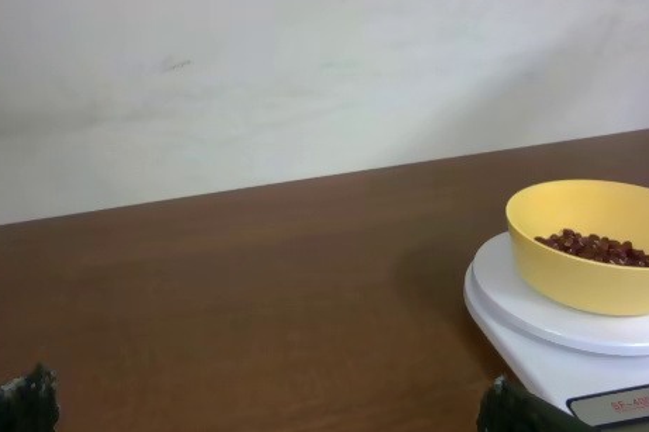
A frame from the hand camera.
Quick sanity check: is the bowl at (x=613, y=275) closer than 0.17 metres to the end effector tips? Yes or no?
no
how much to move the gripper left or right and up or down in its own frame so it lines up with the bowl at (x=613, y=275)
0.194 metres to the right, then 0.059 metres down
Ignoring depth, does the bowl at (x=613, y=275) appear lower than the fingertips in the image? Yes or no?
no
